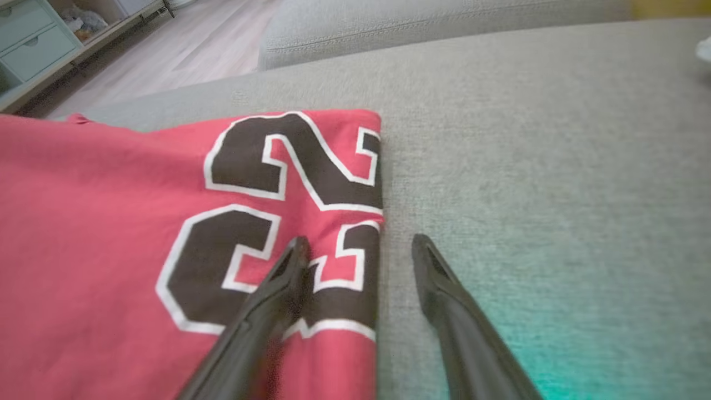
1. Determine whether the surface at (629,277) is positioned farther from the camera than the surface at (637,166).
no
2. As seen in the photo, which lies farther from the camera: the surface at (286,357) or the surface at (380,251)?
Looking at the surface at (286,357) and the surface at (380,251), the one further back is the surface at (380,251).
3. Depth check: which is nearer the camera, the surface at (313,43) or the surface at (331,373)?
Looking at the surface at (313,43) and the surface at (331,373), the camera sits closer to the surface at (331,373).
4. Along the viewing direction, how far away is the surface at (246,89)?
The surface at (246,89) has a depth from the camera of 0.223 m.
